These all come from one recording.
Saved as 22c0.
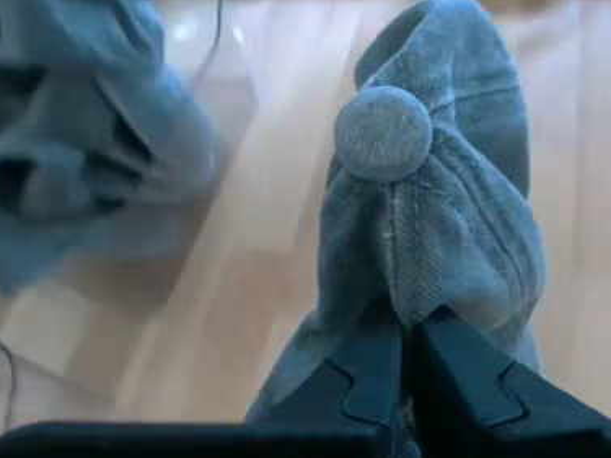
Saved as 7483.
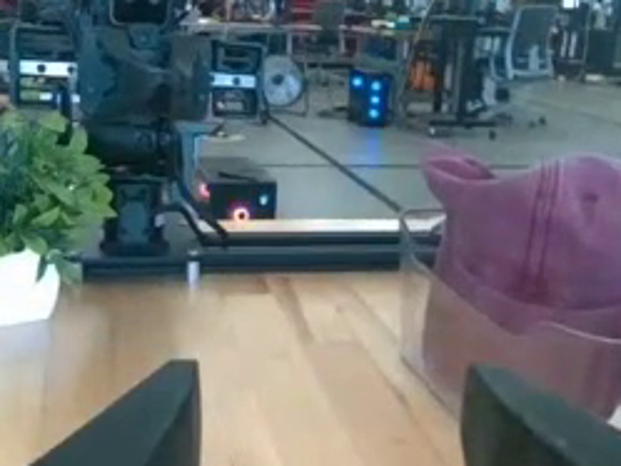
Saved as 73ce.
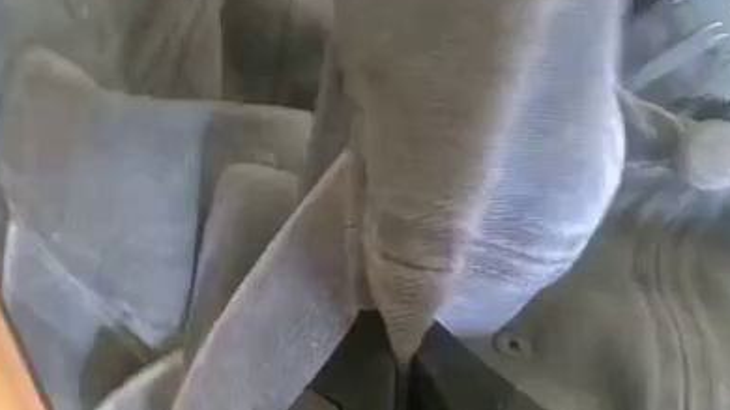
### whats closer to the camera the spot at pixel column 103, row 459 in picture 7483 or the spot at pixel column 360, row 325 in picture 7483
the spot at pixel column 103, row 459 in picture 7483

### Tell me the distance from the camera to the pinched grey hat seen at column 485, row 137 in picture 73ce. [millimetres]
101 millimeters

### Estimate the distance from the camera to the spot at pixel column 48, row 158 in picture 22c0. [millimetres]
275 millimeters

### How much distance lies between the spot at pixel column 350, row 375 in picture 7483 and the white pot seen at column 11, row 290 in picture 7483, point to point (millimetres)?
254 millimeters

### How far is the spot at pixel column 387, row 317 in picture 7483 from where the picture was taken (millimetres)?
689 millimeters

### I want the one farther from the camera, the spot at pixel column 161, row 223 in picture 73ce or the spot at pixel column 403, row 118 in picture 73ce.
the spot at pixel column 161, row 223 in picture 73ce

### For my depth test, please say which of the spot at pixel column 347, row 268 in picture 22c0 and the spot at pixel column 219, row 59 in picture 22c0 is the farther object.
the spot at pixel column 219, row 59 in picture 22c0

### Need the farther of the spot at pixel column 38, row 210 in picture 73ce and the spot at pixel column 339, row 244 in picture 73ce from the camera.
the spot at pixel column 38, row 210 in picture 73ce

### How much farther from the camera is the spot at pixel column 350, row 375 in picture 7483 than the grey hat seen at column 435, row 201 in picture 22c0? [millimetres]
472 millimeters

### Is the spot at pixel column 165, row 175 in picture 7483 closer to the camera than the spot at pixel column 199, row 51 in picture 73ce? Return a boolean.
false

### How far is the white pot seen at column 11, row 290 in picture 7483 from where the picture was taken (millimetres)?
579 millimeters

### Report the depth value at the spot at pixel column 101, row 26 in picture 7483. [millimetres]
586 millimeters

